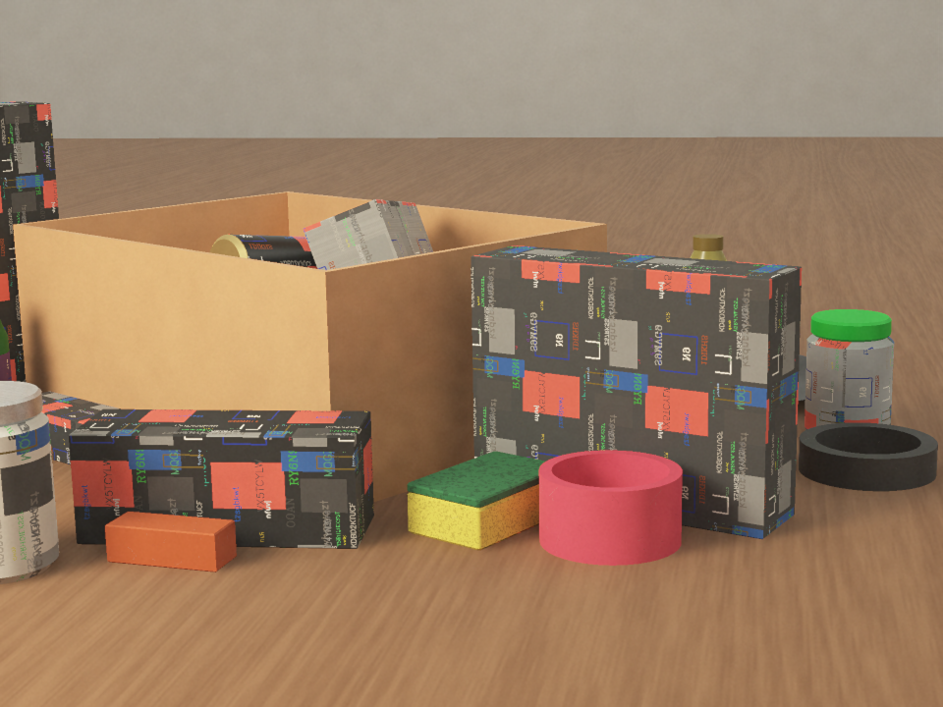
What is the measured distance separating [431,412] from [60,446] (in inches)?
11.92

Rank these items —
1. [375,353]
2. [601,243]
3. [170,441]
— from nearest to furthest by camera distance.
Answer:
[170,441] < [375,353] < [601,243]

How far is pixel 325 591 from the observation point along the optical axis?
3.022 feet

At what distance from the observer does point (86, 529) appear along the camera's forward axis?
39.71 inches

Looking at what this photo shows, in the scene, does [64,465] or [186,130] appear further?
[186,130]

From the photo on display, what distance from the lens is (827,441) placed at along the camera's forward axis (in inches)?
46.01

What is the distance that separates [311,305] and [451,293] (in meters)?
0.121

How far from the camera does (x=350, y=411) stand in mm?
1039

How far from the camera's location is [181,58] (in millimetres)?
4439

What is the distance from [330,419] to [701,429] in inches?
9.64

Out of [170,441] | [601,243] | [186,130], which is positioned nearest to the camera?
[170,441]

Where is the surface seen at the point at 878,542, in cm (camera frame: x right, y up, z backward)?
(26.2, -12.2, -98.9)

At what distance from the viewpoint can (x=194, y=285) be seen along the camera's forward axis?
44.58 inches

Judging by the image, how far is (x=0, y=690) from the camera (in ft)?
2.598

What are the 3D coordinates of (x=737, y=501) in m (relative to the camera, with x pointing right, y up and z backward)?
(0.173, -0.096, -1.002)

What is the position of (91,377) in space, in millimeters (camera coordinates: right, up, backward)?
(-309, -20, -1252)

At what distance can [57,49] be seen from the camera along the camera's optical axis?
14.786ft

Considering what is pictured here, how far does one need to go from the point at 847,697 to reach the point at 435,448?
0.432 metres

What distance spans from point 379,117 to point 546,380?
11.111ft

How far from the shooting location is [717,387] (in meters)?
0.994

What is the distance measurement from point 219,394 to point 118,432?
5.67 inches

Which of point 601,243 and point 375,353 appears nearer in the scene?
point 375,353
